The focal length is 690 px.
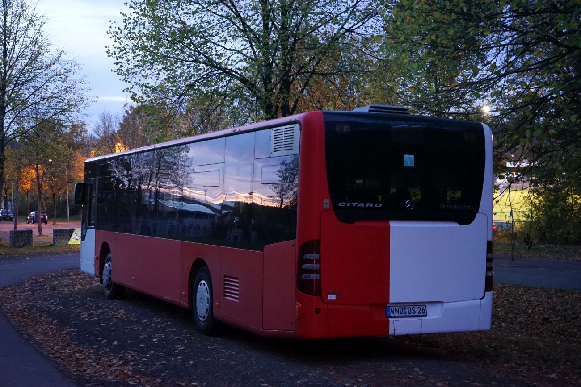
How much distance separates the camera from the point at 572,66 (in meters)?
12.6

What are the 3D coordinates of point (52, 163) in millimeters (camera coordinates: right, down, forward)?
(-15160, -1911, 44062)

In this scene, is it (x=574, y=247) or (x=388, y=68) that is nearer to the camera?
(x=388, y=68)

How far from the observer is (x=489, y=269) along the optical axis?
8406mm

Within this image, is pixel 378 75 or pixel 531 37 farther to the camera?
pixel 378 75

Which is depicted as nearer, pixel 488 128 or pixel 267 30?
pixel 488 128

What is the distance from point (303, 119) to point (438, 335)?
4.35 m

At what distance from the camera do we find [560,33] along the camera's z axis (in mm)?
10781

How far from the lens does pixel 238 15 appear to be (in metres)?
19.9

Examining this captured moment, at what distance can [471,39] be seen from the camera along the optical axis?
11523 millimetres

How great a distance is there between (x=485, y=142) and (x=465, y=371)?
2830mm

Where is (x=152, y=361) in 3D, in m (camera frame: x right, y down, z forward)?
(-1.67, 2.04, 8.35)

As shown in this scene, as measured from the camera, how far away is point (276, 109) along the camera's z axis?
66.5 feet

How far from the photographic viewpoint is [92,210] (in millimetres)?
16141

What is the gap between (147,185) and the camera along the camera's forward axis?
12867 mm

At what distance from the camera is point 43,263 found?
85.1 feet

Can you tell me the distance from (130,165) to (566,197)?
18894 mm

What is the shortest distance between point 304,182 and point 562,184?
38.9 ft

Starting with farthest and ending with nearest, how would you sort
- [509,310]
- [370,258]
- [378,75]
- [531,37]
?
1. [378,75]
2. [509,310]
3. [531,37]
4. [370,258]

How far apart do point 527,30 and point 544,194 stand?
15.0 m

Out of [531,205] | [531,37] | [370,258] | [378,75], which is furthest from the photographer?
[531,205]

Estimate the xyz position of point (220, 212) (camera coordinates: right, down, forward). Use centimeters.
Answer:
(-99, 27, 976)

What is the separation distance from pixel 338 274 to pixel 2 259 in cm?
2366
